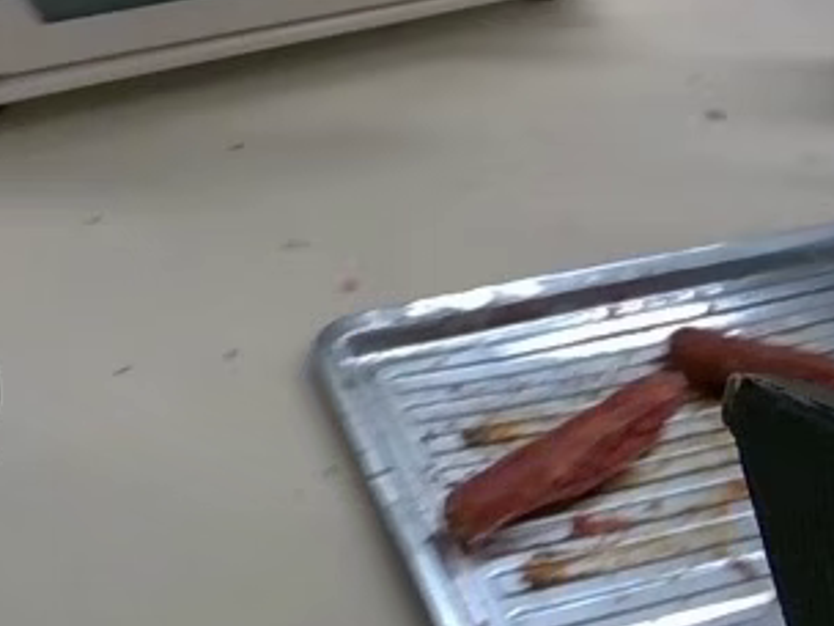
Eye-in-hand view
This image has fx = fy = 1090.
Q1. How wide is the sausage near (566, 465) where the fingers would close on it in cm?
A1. 2.0

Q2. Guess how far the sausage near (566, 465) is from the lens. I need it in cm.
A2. 30.9

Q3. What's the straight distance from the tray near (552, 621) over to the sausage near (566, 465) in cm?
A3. 5.1

